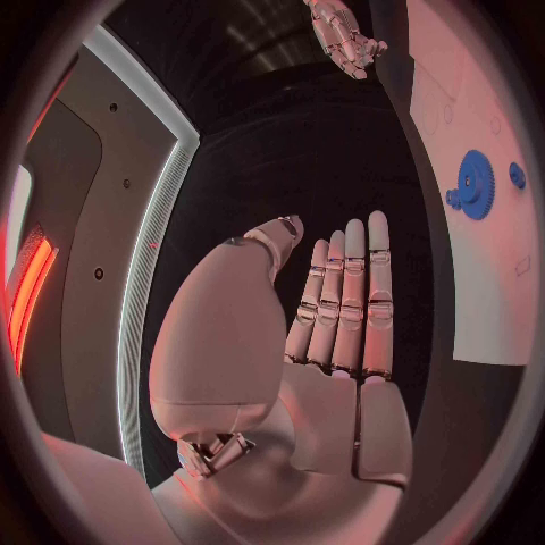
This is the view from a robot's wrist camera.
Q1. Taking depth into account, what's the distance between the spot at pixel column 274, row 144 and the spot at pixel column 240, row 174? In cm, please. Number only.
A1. 25.0

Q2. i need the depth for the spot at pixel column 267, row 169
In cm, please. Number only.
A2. 77.3

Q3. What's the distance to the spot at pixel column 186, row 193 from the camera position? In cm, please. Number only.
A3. 113.2

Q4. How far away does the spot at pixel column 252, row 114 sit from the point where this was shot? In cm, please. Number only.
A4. 96.2

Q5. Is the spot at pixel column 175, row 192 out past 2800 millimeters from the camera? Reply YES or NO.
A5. NO

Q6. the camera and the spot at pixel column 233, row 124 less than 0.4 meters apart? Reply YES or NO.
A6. NO

